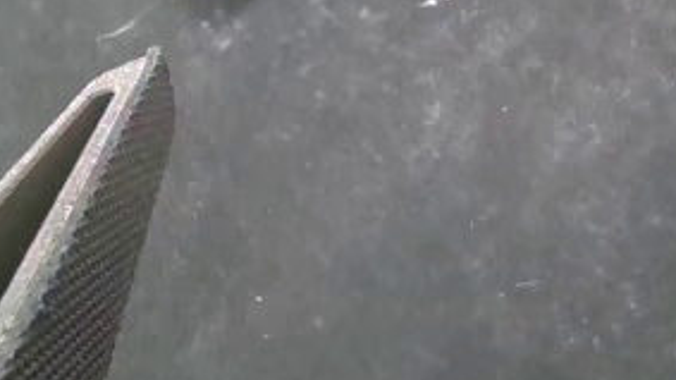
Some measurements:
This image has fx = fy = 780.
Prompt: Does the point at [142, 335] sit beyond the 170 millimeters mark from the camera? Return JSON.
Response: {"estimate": true}

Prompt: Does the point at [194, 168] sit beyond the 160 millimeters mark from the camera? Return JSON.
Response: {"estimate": true}

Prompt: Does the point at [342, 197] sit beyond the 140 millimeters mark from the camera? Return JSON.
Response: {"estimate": true}

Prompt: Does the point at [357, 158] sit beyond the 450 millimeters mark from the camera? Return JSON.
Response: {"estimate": false}

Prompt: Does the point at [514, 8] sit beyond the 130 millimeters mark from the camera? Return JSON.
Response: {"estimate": true}

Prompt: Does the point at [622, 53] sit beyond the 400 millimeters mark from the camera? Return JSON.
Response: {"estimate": false}

